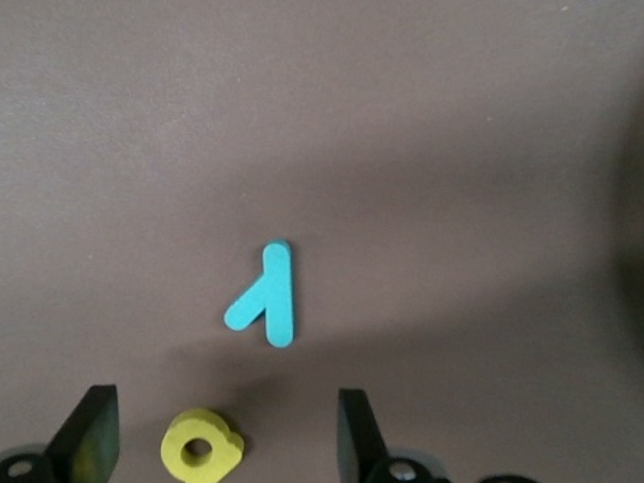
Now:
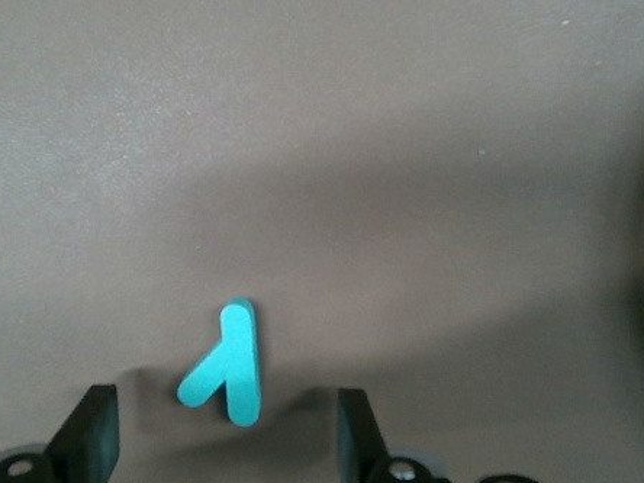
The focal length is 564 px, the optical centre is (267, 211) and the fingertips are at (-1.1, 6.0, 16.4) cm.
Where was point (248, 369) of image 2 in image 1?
[285, 298]
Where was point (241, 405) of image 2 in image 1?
[278, 329]
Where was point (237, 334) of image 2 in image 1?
[276, 268]
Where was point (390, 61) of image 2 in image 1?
[413, 39]
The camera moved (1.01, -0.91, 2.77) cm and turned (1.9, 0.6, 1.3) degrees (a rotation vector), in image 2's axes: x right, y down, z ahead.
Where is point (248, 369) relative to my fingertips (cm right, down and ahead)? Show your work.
Match in image 1: (285, 298)
Lens distortion: small
With the camera's turn undone = (285, 298) rotated by (-1.9, -0.6, -1.3) degrees = (281, 317)
Disparity in y = 317 − 369 = -52 px
Pixels from centre = 317 − 211 = 106 px
Depth = (focal length × move down − pixels from centre × move ahead) ÷ disparity = (564 × (-0.91) − 106 × 2.77) ÷ (-52) = (-513.24 − 293.62) ÷ (-52) = -806.86 ÷ (-52) = 15.5 cm
Right of the camera = (x − centre x) × depth ÷ focal length = (248 − 267) × 15.5 ÷ 564 = -0.5 cm
Down from the camera = (y − centre y) × depth ÷ focal length = (369 − 211) × 15.5 ÷ 564 = 4.3 cm
From the fingertips = (right, down, depth) − fingertips = (-0.5, 4.3, 15.5) − (-1.1, 6.0, 16.4) = (0.6, -1.7, -0.9) cm
Between the fingers? maybe
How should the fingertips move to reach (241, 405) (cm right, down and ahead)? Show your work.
Match in image 1: (278, 329)
Lens distortion: small
With the camera's turn undone = (278, 329) rotated by (-1.9, -0.6, -1.3) degrees = (275, 348)
Disparity in y = 348 − 405 = -57 px
Pixels from centre = 348 − 211 = 137 px
Depth = (focal length × move down − pixels from centre × move ahead) ÷ disparity = (564 × (-0.91) − 137 × 2.77) ÷ (-57) = (-513.24 − 379.49) ÷ (-57) = -892.73 ÷ (-57) = 15.7 cm
Right of the camera = (x − centre x) × depth ÷ focal length = (241 − 267) × 15.7 ÷ 564 = -0.7 cm
Down from the camera = (y − centre y) × depth ÷ focal length = (405 − 211) × 15.7 ÷ 564 = 5.4 cm
From the fingertips = (right, down, depth) − fingertips = (-0.7, 5.4, 15.7) − (-1.1, 6.0, 16.4) = (0.4, -0.6, -0.7) cm
Between the fingers? yes
